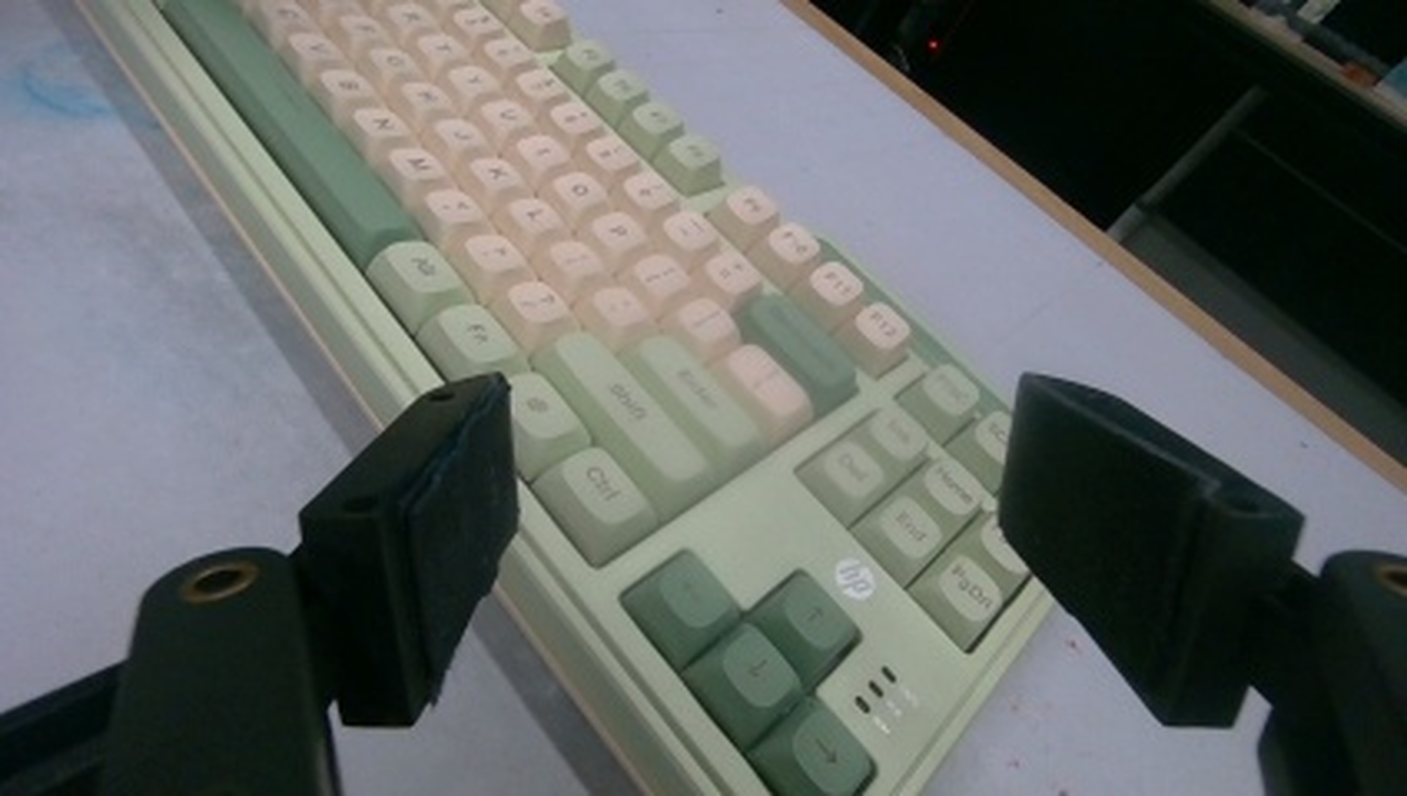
If a sheet were pulled sideways across the picture so it covered the darker green space bar before the Ctrl key at (589, 492), which side would it come from, left or right?
Answer: Left
If the darker green space bar and the Ctrl key at (589, 492) were accidentally swapped, on which side of the Ctrl key at (589, 492) would the darker green space bar then be, left or right?
Answer: Right
